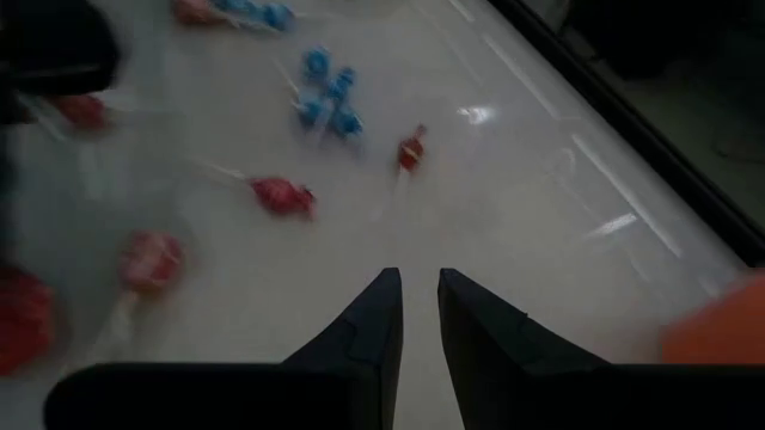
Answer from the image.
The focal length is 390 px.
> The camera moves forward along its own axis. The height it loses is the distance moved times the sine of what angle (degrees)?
55
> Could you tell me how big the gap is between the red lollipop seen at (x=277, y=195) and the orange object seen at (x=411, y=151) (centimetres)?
7.1
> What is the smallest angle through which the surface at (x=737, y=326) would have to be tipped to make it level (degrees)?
86
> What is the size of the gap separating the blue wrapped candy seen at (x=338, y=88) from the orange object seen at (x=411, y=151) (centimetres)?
5.9
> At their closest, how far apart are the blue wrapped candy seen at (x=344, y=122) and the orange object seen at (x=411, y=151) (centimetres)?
2.9
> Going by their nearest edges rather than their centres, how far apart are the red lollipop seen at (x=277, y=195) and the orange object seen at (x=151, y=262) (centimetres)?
5.3
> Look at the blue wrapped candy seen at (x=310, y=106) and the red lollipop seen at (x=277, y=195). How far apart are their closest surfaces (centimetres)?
6.2
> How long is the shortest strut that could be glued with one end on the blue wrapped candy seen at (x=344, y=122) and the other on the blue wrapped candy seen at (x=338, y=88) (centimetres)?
1.7
